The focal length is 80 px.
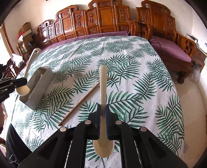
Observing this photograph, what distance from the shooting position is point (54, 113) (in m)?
0.209

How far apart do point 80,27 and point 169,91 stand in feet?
4.665

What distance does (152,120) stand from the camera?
0.159 m

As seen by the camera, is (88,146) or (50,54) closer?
(88,146)

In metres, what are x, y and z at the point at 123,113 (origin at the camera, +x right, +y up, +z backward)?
(0.052, -0.065, -0.186)

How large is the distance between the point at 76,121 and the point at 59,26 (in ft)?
5.491

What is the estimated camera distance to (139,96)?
0.679 feet

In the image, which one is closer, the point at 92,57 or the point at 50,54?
the point at 92,57

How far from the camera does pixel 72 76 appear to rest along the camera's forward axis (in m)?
0.299

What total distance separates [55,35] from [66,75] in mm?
1514

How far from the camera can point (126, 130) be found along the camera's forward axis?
0.066 m

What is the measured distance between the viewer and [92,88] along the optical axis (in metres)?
0.243

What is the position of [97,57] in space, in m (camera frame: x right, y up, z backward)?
(-0.024, 0.142, -0.358)

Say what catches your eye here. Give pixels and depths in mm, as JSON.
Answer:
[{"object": "grey holder", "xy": [39, 89], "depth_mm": 239}]

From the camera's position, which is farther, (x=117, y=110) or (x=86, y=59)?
(x=86, y=59)

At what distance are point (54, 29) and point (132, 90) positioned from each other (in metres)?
1.772

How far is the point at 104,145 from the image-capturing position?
9.4cm

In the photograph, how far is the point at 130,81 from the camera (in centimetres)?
24.5
